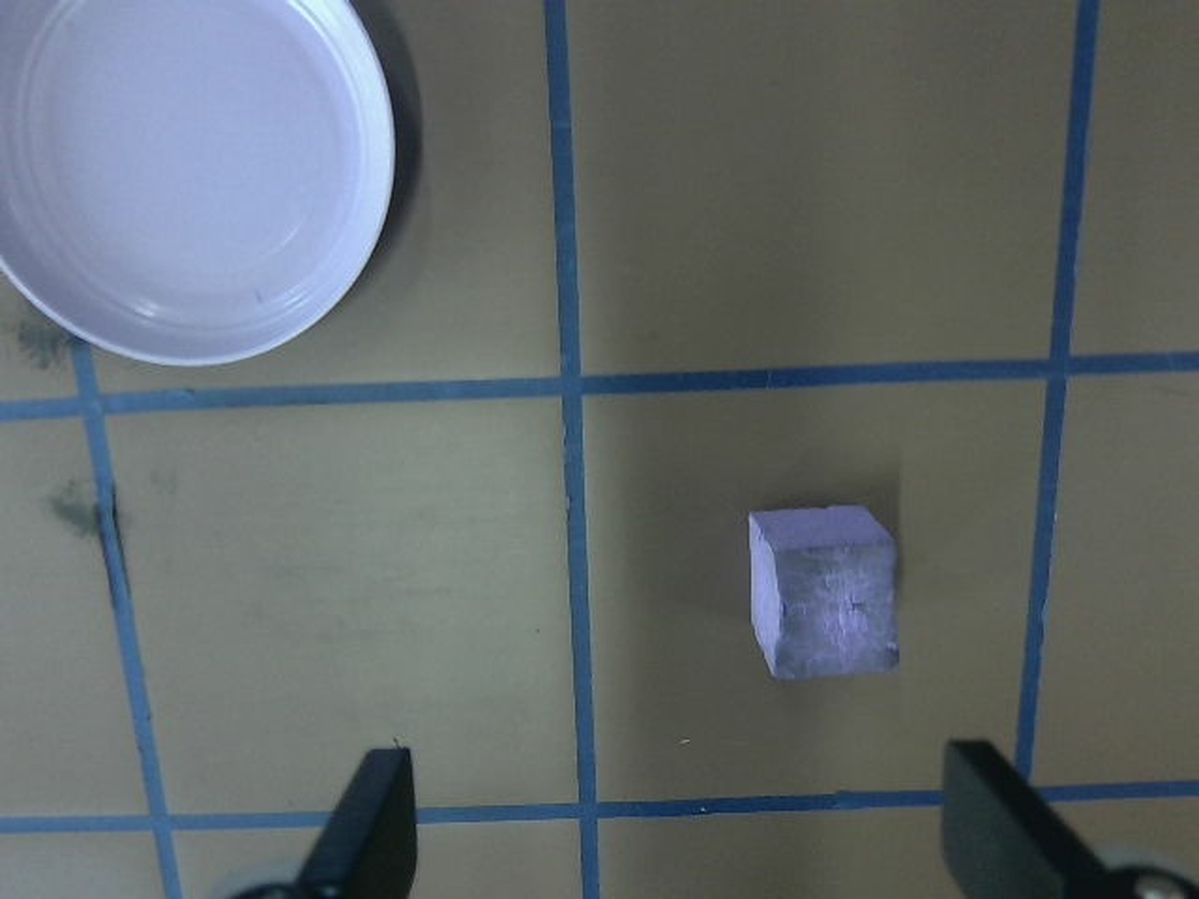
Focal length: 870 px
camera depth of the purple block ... 15.3 inches.
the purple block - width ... 2.8 inches.
